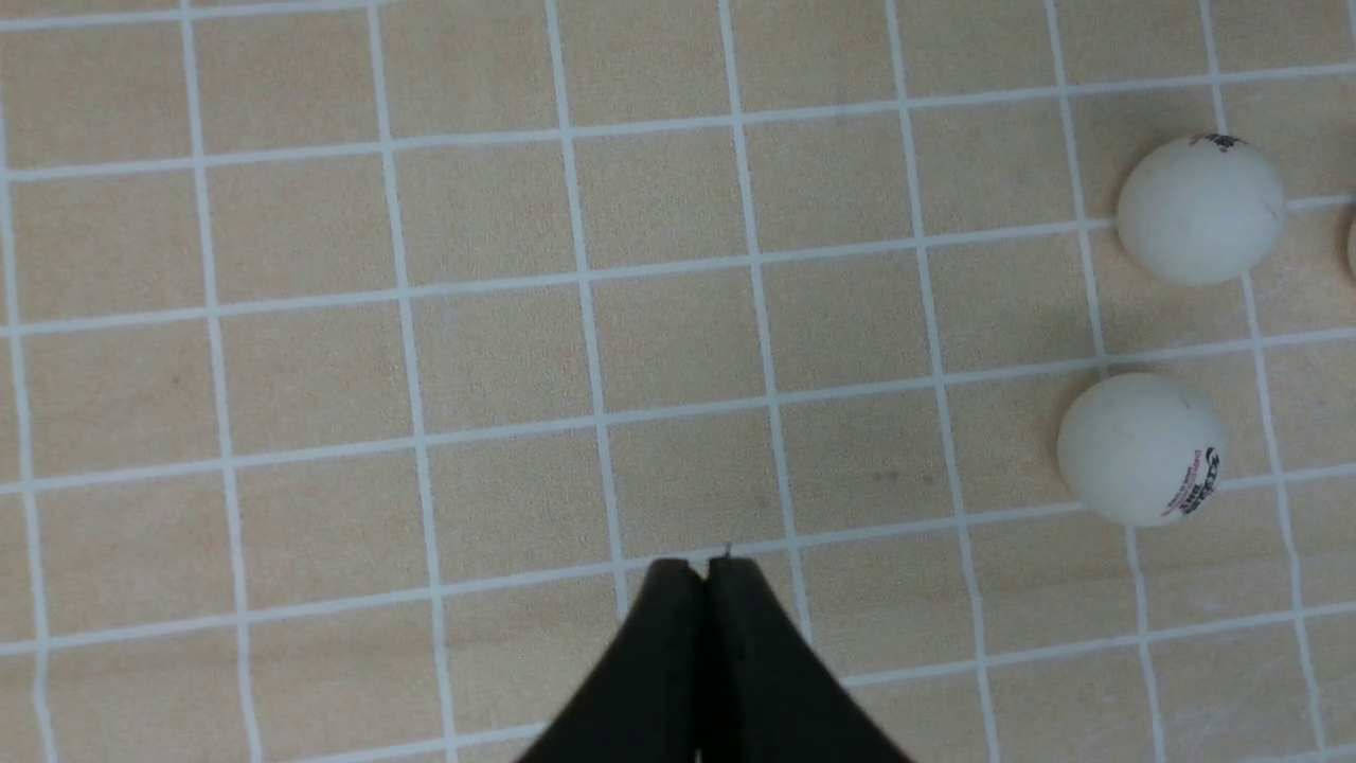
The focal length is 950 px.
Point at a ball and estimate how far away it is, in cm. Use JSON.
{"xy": [1141, 448], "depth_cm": 23.2}
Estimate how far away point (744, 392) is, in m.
0.260
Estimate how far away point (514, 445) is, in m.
0.253
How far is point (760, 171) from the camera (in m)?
0.266
